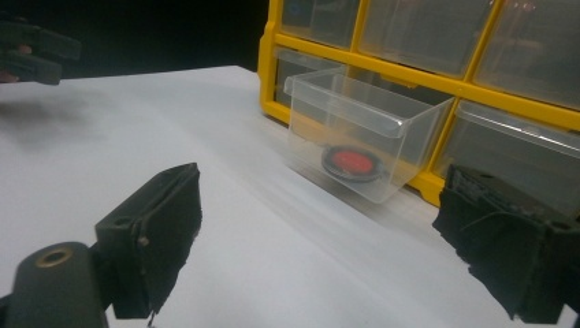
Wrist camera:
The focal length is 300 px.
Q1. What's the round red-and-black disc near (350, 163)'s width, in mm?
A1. Approximately 32 mm

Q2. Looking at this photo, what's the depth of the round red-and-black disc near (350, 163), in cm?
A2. Approximately 25.9 cm

